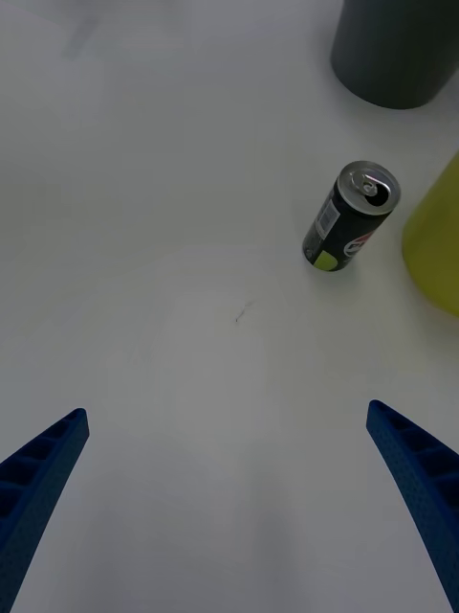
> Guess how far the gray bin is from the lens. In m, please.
approx. 0.412 m
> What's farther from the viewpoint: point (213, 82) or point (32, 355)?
point (213, 82)
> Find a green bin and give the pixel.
(436, 240)
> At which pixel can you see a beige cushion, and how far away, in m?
can't see any beige cushion
